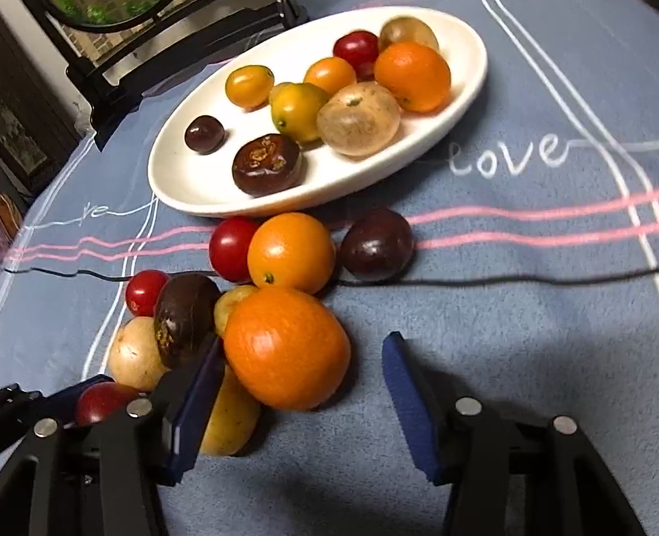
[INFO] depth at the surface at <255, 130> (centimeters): 24.4
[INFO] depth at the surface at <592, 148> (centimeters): 12.4
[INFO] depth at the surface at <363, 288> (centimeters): 14.6
